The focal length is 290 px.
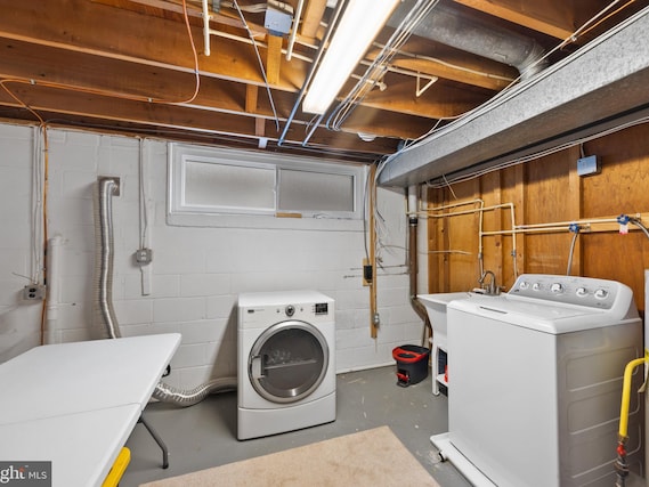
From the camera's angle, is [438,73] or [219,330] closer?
[438,73]

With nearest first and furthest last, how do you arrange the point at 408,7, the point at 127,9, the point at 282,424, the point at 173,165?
the point at 408,7 < the point at 127,9 < the point at 282,424 < the point at 173,165

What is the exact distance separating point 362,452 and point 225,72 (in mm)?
2457

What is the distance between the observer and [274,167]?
2.93 metres

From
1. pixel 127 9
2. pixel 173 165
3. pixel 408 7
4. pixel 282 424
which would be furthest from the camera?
pixel 173 165

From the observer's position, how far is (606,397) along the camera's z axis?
1.34 m

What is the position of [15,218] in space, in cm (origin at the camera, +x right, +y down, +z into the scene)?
(-233, -19, 232)

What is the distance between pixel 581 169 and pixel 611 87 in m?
0.80

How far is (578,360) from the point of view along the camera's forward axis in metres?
1.28

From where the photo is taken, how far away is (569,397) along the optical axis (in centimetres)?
125

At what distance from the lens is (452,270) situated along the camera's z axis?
303cm

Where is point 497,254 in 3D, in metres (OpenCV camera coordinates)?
(1.53, 0.10, 2.47)

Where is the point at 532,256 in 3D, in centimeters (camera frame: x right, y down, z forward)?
(165, 10, 222)

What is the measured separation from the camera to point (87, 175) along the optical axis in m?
2.45

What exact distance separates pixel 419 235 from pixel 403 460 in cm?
219

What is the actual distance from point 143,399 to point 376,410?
1834 mm

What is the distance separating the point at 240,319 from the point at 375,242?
1.68 metres

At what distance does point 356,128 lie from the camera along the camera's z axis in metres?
2.25

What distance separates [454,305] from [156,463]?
2115 millimetres

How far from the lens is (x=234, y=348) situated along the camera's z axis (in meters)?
2.72

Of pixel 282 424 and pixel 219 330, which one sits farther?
pixel 219 330

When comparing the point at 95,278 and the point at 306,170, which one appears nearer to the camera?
the point at 95,278

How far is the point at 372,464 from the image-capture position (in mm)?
1761
